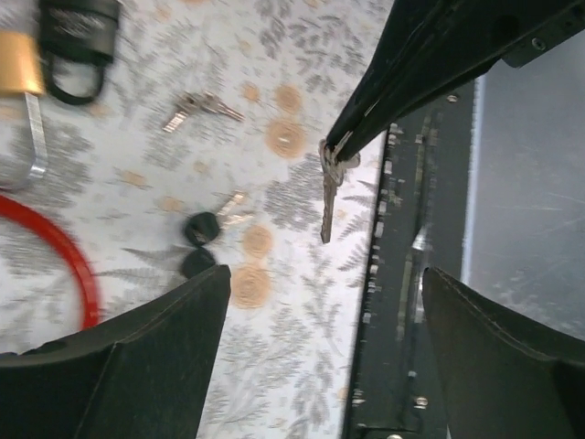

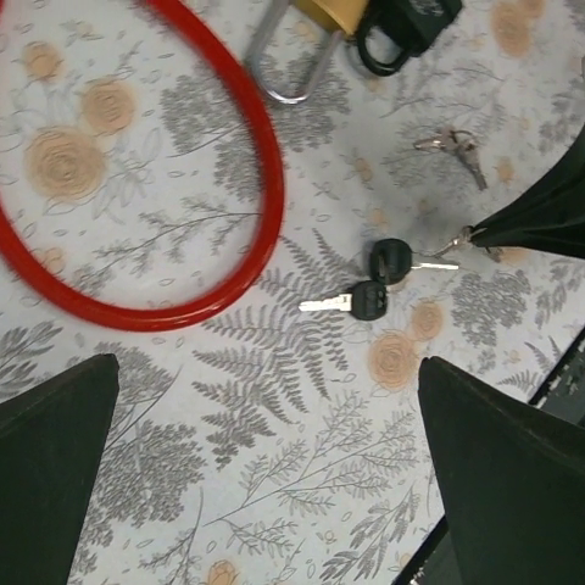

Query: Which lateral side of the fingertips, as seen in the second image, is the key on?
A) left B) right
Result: B) right
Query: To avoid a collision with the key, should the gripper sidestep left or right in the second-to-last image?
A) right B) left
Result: A) right
